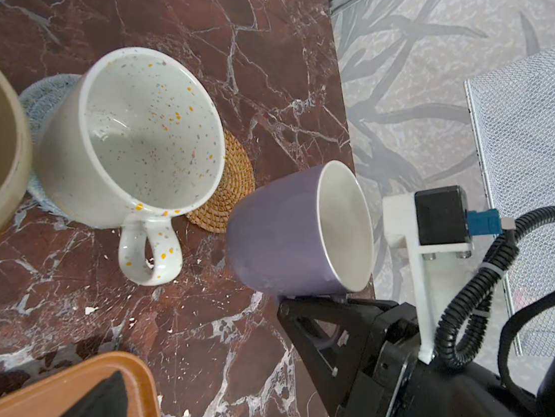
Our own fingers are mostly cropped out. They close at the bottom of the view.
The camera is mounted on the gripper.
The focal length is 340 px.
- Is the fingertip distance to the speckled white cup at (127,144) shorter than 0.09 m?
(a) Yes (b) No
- b
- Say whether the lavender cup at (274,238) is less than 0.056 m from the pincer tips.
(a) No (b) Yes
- a
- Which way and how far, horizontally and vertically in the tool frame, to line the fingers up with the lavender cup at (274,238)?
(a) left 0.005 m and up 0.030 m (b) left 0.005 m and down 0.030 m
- b
